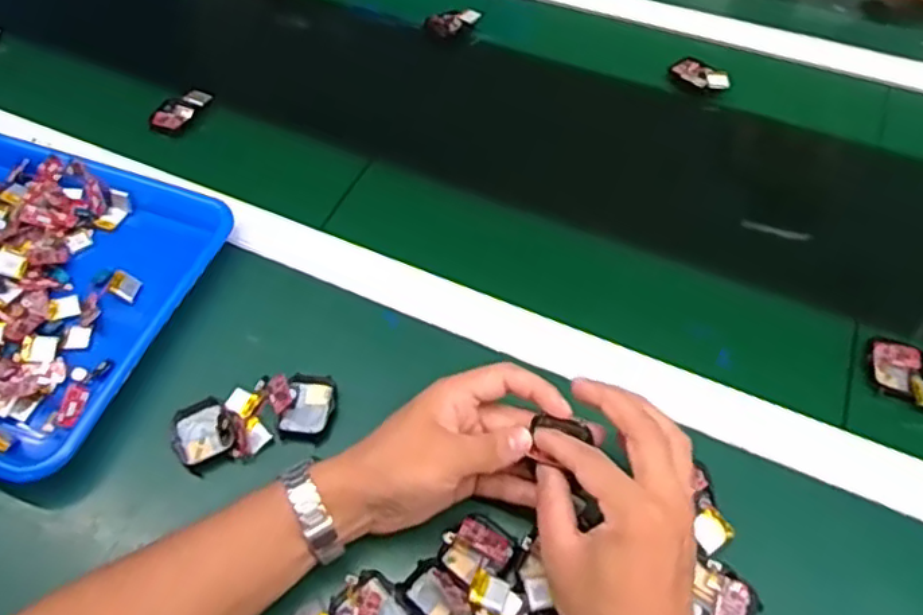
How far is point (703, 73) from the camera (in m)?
0.739
